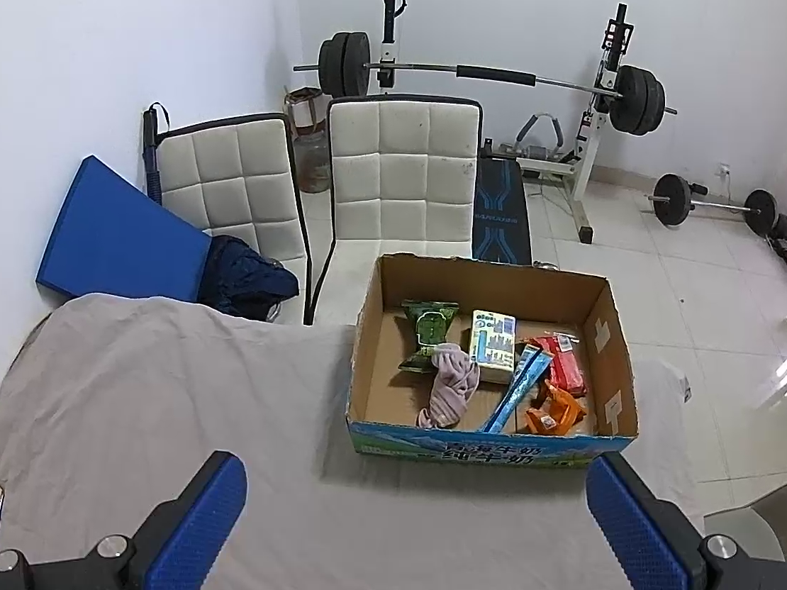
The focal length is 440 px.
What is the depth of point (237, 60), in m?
1.31
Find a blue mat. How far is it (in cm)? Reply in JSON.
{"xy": [120, 244], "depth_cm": 81.6}
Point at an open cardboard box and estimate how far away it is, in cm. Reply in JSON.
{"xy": [612, 357], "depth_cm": 56.6}
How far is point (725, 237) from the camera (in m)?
2.15
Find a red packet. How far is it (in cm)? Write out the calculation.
Location: (566, 368)
Edges: (548, 334), (579, 397)
Apparent span = sqrt((579 - 548)^2 + (397 - 334)^2) = 70 px
Actual span: about 10.2 cm
Depth = focal length * actual span / apparent span = 440 * 10.2 / 70 = 64.1 cm
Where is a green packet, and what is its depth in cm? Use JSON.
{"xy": [426, 332], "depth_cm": 61.1}
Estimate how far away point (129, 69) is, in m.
0.78
